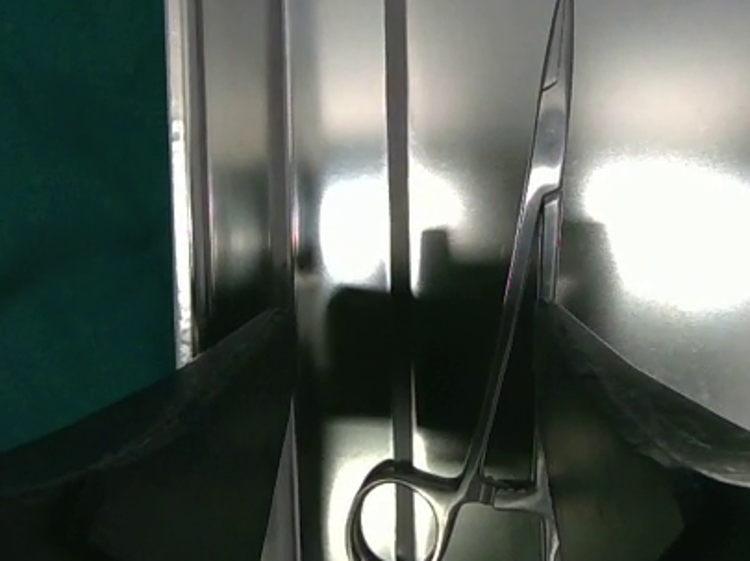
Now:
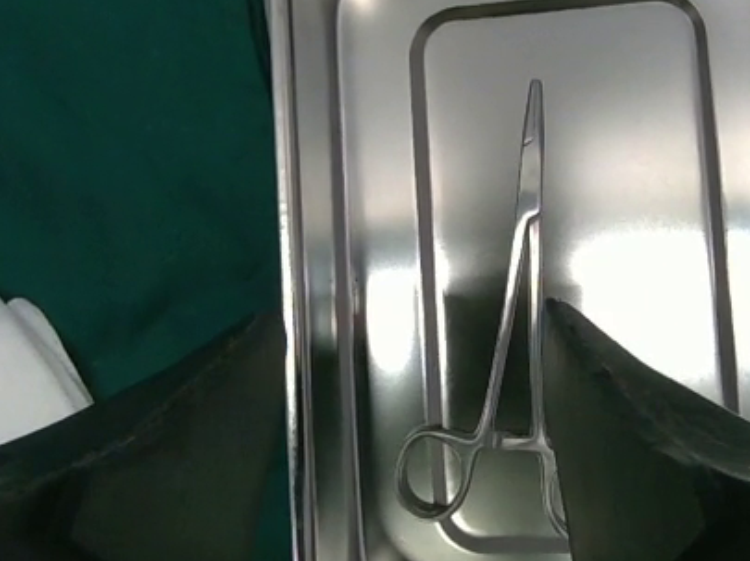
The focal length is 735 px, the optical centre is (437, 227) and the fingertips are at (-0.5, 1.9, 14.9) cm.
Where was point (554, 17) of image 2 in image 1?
out of view
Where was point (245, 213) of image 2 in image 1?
[137, 159]
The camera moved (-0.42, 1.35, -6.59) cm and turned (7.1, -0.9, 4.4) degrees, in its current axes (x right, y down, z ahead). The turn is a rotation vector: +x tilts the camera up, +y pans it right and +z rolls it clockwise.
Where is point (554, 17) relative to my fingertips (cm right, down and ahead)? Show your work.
Same point in image 1: out of view, so can't triangulate
Estimated depth: about 23.3 cm
Right of the camera = (x - centre x) * depth / focal length = (554 - 437) * 23.3 / 735 = 3.7 cm
Down from the camera = (y - centre y) * depth / focal length = (17 - 227) * 23.3 / 735 = -6.7 cm
From the fingertips = (right, down, depth) - fingertips = (3.7, -6.7, 23.3) - (-0.5, 1.9, 14.9) = (4.2, -8.6, 8.4) cm
Between the fingers? no
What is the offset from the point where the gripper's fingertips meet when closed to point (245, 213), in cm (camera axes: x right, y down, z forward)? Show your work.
Same point in image 1: (137, 159)
Lens distortion: small
Corrected for the turn = (137, 159) rotated by (-7.1, 0.9, -4.4) degrees = (150, 273)
Shift in x = 150 - 245 = -95 px
Pixels from centre = 150 - 437 = -287 px
Depth = (focal length * move right - pixels from centre * move ahead) / shift = (735 * (-0.42) - (-287) * (-6.59)) / (-95) = (-308.7 - 1891.33) / (-95) = -2200.03 / (-95) = 23.2 cm
Right of the camera = (x - centre x) * depth / focal length = (245 - 437) * 23.2 / 735 = -6.1 cm
Down from the camera = (y - centre y) * depth / focal length = (213 - 227) * 23.2 / 735 = -0.4 cm
From the fingertips = (right, down, depth) - fingertips = (-6.1, -0.4, 23.2) - (-0.5, 1.9, 14.9) = (-5.6, -2.3, 8.3) cm
Between the fingers? no
